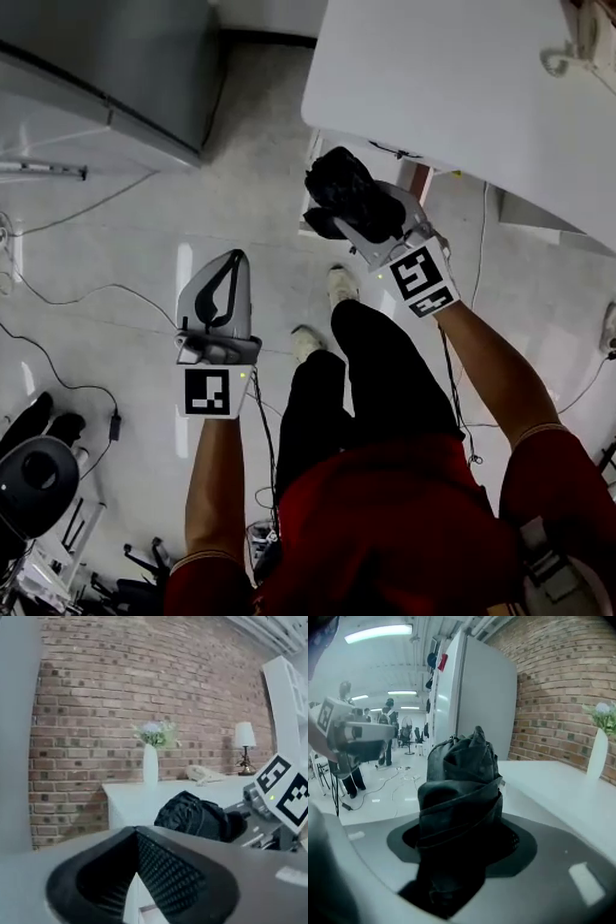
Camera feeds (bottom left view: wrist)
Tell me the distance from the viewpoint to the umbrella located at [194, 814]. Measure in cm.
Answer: approximately 22.3 cm
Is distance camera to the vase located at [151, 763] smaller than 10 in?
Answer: no
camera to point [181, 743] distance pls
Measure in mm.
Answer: approximately 1040 mm
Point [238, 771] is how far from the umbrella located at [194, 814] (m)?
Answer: approximately 1.253 m
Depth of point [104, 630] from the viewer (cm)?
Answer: approximately 78.4 cm
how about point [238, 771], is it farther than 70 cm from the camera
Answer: yes
